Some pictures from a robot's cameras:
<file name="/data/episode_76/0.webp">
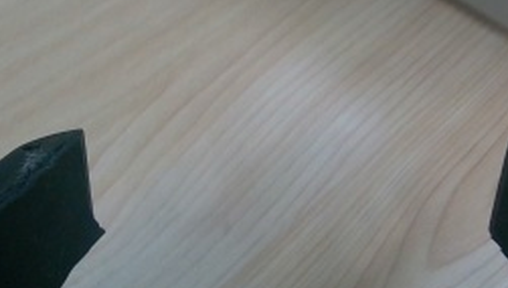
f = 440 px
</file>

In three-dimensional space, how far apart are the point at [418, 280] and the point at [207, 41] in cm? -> 14.1
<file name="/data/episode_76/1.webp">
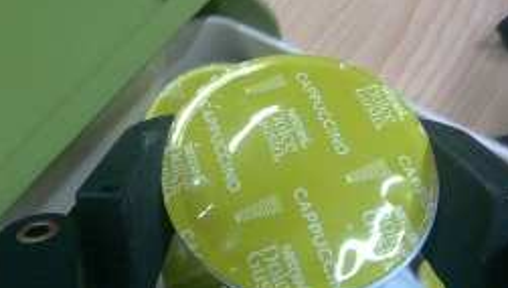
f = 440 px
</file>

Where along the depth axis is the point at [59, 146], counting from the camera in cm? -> 10.2
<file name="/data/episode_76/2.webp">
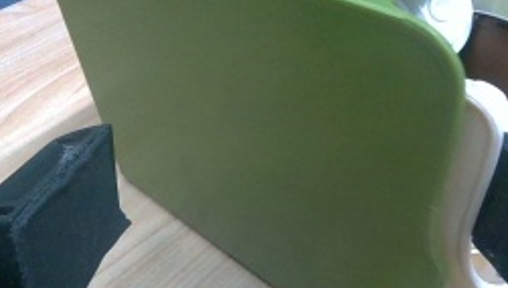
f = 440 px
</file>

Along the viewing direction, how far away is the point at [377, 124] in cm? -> 9.1
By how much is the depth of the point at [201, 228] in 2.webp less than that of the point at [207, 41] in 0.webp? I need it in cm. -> 2.9
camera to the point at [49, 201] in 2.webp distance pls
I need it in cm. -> 7.0
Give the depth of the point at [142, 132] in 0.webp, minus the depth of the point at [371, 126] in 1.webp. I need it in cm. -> 9.9
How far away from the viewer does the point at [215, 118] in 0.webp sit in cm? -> 19.3
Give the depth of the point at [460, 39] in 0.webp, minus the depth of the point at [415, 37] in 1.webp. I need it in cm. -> -7.3
